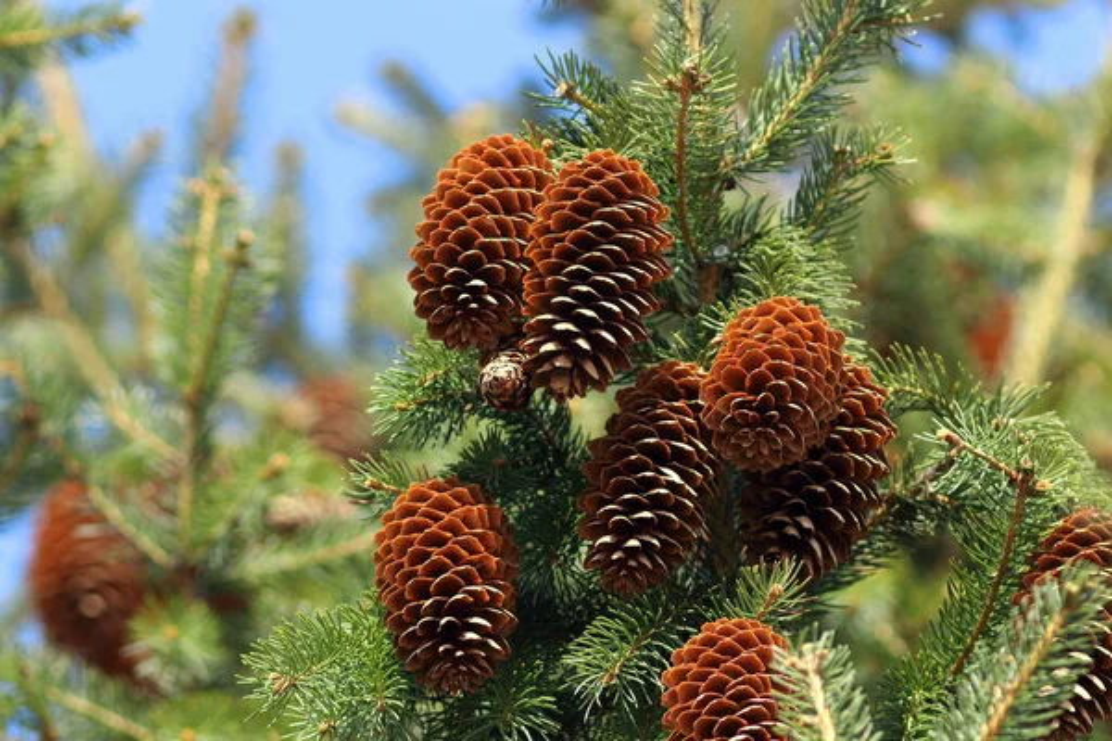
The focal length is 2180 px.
How about the cluster of pine cones at pixel (x=660, y=430), does it exceed 10 cm across? Return a boolean.
true

What is the distance between the camera and the spruce branch at pixel (x=201, y=384)? No need to be exact. Reply in plain English.
The spruce branch at pixel (x=201, y=384) sits about 109 cm away.

The tree branch at pixel (x=1057, y=267) or the cluster of pine cones at pixel (x=660, y=430): which one is nearer the camera? Reply in plain English.
The cluster of pine cones is nearer the lens.

Calculate the distance from the cluster of pine cones at pixel (x=660, y=430) to the spruce branch at pixel (x=201, y=384). No need to be exact. Reply in plain English.
It's about 39 cm.

